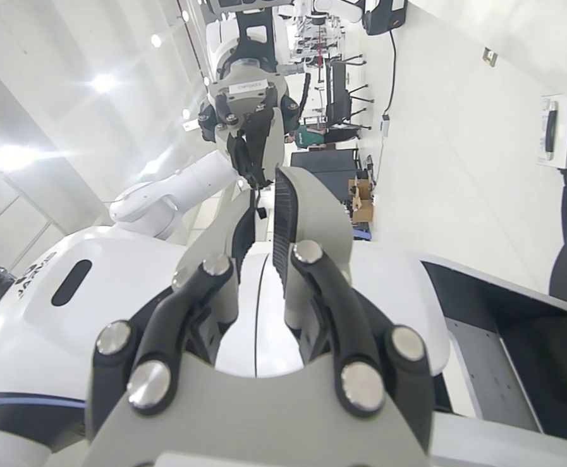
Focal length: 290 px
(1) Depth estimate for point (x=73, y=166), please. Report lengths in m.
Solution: 3.934 m
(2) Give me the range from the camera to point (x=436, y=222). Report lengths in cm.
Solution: 224.2 cm
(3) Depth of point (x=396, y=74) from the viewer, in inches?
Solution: 111.5 in
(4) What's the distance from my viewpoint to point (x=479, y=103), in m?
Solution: 1.524 m
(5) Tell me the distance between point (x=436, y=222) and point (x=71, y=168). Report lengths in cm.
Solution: 476.1 cm
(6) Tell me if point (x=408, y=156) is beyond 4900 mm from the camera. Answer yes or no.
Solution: no
